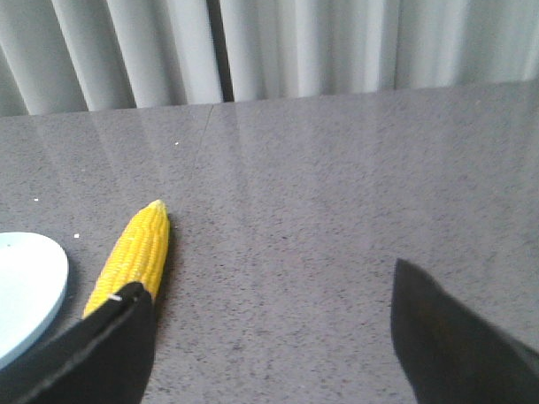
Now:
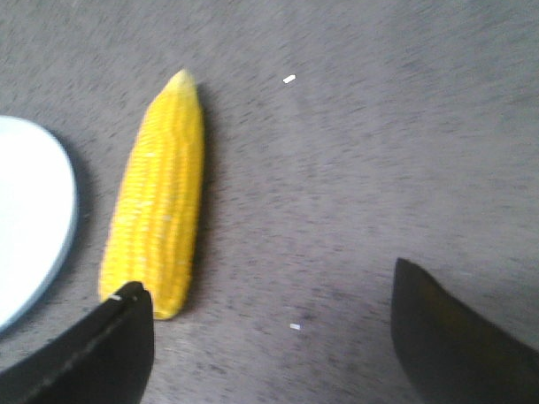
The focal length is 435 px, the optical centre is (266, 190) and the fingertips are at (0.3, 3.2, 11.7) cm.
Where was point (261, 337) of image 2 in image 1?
[200, 365]
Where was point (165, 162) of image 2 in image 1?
[141, 242]
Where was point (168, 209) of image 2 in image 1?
[139, 269]
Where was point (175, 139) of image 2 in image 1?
[150, 231]
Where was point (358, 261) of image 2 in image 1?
[275, 310]
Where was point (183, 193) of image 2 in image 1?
[151, 263]
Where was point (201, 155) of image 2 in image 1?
[166, 247]
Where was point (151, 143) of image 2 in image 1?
[133, 233]
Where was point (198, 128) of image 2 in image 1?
[166, 230]
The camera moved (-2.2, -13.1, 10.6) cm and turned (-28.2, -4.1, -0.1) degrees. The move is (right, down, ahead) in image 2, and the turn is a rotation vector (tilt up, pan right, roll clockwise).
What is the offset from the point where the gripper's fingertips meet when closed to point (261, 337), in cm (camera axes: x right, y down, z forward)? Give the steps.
In image 1: (200, 365)
Lens distortion: small
With the camera's turn undone = (200, 365) rotated by (28.2, 4.1, 0.1) degrees = (235, 141)
Shift in y = 141 − 337 = -196 px
Pixels from centre = 141 − 190 = -49 px
Depth = (focal length × move down − pixels from centre × move ahead) ÷ shift = (435 × (-13.1) − (-49) × 10.6) ÷ (-196) = (-5698.5 − (-519.4)) ÷ (-196) = -5179.1 ÷ (-196) = 26.4 cm
Right of the camera = (x − centre x) × depth ÷ focal length = (261 − 266) × 26.4 ÷ 435 = -0.3 cm
Down from the camera = (y − centre y) × depth ÷ focal length = (337 − 190) × 26.4 ÷ 435 = 8.9 cm
Offset = (right, down, depth) − fingertips = (-0.3, 8.9, 26.4) − (0.3, 3.2, 11.7) = (-0.6, 5.7, 14.7) cm
Between the fingers? no
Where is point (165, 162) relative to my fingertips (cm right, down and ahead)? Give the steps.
In image 1: (141, 242)
Lens distortion: small
With the camera's turn undone = (141, 242) rotated by (28.2, 4.1, 0.1) degrees = (168, 20)
Shift in y = 20 − 162 = -142 px
Pixels from centre = 20 − 190 = -170 px
Depth = (focal length × move down − pixels from centre × move ahead) ÷ shift = (435 × (-13.1) − (-170) × 10.6) ÷ (-142) = (-5698.5 − (-1802)) ÷ (-142) = -3896.5 ÷ (-142) = 27.4 cm
Right of the camera = (x − centre x) × depth ÷ focal length = (165 − 266) × 27.4 ÷ 435 = -6.4 cm
Down from the camera = (y − centre y) × depth ÷ focal length = (162 − 190) × 27.4 ÷ 435 = -1.8 cm
Offset = (right, down, depth) − fingertips = (-6.4, -1.8, 27.4) − (0.3, 3.2, 11.7) = (-6.7, -5.0, 15.7) cm
Between the fingers? no
